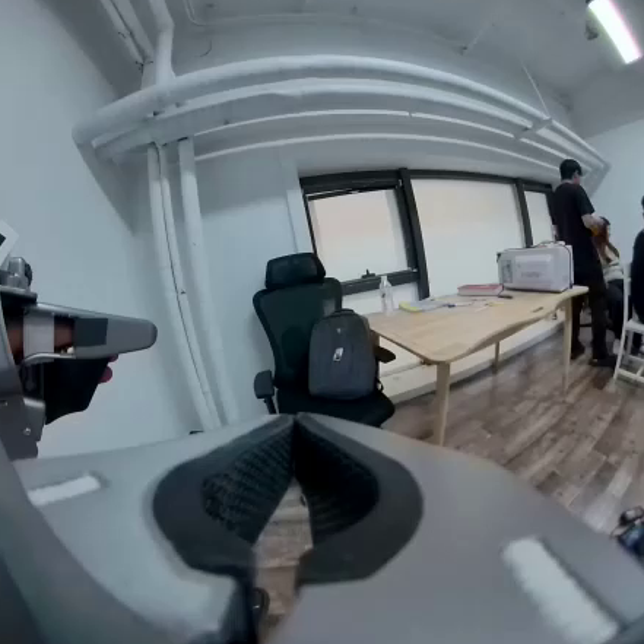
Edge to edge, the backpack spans 33 cm.
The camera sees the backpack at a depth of 104 cm.
